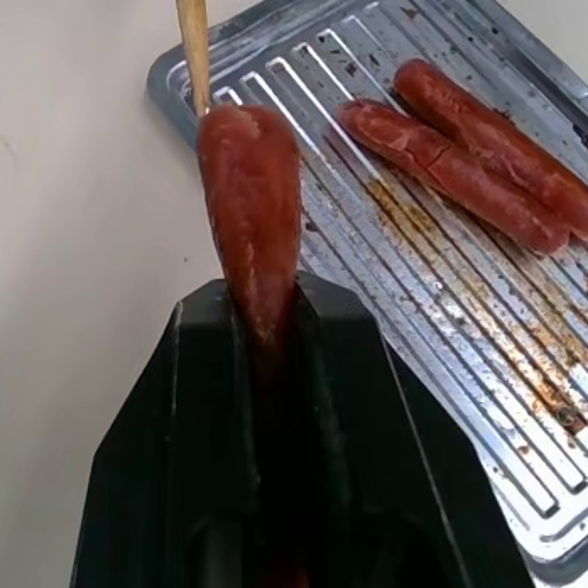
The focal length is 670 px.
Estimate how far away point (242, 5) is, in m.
0.28
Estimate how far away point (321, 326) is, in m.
0.07
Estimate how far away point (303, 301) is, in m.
0.08
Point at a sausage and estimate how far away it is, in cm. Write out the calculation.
Pixel: (431, 95)
Edge pixels: (490, 170), (519, 131)
Size in the image = √((519 − 490)² + (170 − 131)²) = 49 px
Physical size ≈ 1.7 cm
Depth = focal length × physical size / size in the image = 670 × 1.7 / 49 = 23.2 cm
